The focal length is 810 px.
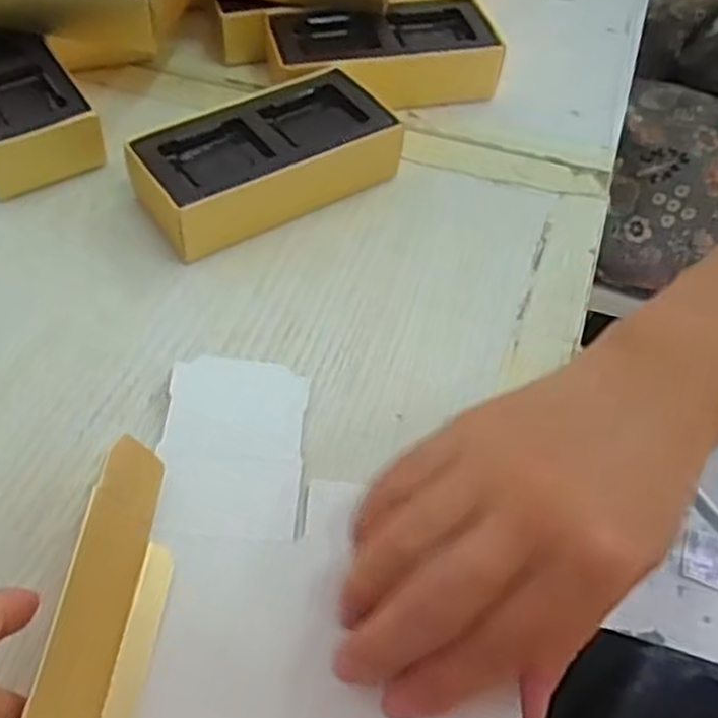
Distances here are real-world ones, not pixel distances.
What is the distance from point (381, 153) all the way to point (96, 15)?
152 mm

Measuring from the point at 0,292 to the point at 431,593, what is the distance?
22.3cm

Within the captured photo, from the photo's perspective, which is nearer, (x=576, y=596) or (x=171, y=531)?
(x=576, y=596)

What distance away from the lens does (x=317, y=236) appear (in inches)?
14.23

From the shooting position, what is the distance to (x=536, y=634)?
0.22 m

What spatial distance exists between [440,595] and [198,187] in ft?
0.68

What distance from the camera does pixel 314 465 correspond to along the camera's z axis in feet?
0.95

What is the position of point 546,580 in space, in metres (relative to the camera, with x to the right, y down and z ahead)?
(0.049, 0.058, 0.218)

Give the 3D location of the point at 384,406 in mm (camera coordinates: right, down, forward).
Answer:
(9, 18, 308)

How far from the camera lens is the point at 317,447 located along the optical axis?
0.29 metres

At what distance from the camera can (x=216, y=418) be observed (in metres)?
0.29

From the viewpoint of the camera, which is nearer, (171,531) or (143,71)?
(171,531)

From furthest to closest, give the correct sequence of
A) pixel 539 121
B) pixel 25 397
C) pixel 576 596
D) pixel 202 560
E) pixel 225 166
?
pixel 539 121, pixel 225 166, pixel 25 397, pixel 202 560, pixel 576 596

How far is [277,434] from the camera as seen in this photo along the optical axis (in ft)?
0.97

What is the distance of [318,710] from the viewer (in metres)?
0.24

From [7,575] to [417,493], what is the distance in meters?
0.14

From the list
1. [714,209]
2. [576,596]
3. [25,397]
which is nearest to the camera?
[576,596]

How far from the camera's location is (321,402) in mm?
307

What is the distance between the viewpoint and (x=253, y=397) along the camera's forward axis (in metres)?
0.30

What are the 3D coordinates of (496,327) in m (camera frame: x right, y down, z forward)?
(0.056, -0.013, 0.337)

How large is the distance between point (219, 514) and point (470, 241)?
0.559 ft

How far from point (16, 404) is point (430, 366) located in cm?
16.0
